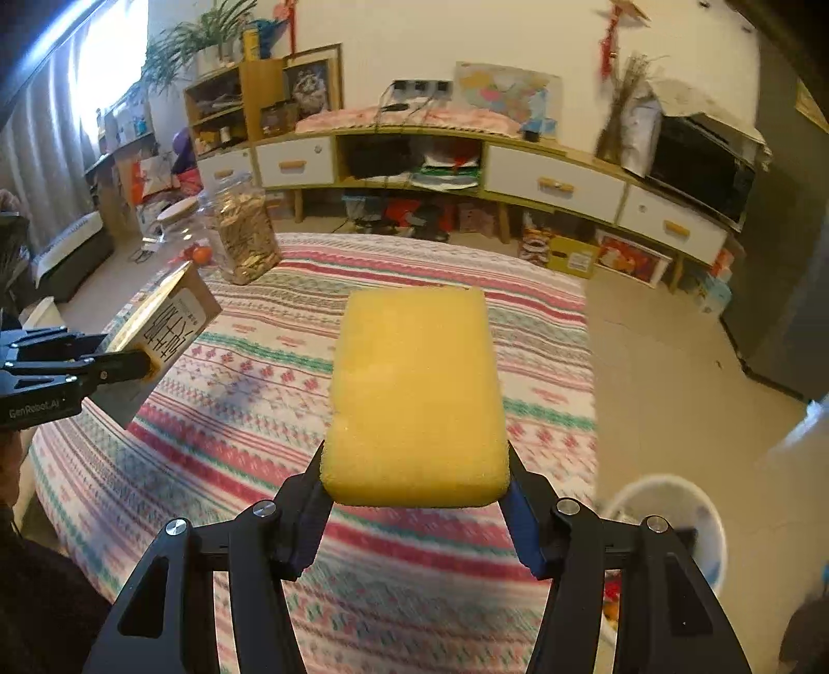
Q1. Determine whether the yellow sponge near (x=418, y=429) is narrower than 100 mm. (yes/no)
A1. Yes

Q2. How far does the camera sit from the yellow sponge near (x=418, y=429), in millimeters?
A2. 98 mm

